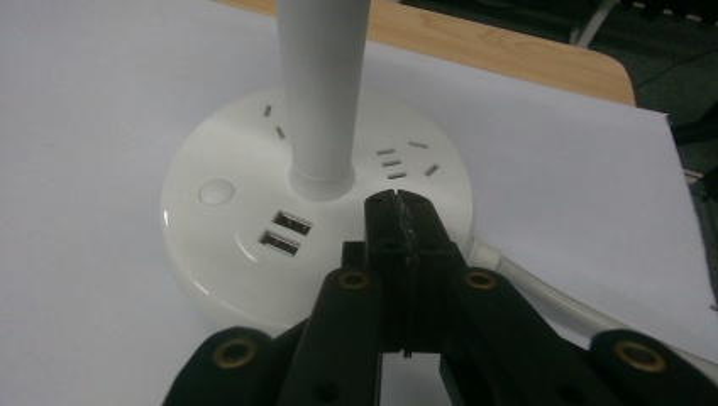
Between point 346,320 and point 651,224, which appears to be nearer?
point 346,320

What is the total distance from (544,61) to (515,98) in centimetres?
9.3

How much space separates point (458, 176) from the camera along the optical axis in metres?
0.145

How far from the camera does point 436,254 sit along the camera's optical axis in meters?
0.078

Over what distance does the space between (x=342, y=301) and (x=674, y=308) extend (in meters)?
0.164

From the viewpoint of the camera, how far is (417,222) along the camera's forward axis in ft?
0.298

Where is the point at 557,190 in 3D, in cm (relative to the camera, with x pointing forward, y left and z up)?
(18.5, -10.1, 0.6)

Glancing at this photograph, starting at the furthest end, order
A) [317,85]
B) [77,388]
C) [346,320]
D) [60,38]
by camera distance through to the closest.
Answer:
[60,38] > [77,388] > [317,85] > [346,320]

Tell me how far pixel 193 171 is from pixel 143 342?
6.3 centimetres

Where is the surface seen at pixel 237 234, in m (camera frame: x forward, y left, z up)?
(0.122, 0.040, -0.011)

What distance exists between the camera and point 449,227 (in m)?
0.131

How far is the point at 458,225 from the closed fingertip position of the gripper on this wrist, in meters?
0.033

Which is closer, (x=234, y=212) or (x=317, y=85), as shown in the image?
(x=317, y=85)

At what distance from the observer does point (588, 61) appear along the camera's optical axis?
29.1 centimetres

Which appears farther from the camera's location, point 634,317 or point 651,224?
point 651,224

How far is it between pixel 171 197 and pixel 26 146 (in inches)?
4.17

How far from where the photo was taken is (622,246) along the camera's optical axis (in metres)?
0.170

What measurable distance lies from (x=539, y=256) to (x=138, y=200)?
7.07 inches

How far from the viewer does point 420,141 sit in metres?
0.154

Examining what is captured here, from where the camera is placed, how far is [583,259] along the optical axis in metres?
0.164

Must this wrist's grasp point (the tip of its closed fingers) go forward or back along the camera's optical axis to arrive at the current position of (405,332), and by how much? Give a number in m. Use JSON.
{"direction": "back", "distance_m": 0.033}

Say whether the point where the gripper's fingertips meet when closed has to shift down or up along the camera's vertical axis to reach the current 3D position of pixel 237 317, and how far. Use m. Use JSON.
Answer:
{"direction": "down", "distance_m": 0.027}

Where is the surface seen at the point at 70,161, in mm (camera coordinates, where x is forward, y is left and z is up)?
(171, 135, 19)

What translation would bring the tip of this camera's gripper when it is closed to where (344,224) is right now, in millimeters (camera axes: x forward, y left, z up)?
(15, 14, -1)

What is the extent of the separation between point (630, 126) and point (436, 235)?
7.98 inches

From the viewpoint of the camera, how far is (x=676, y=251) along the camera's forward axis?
0.171 m

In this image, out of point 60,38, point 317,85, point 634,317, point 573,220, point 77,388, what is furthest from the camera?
point 60,38
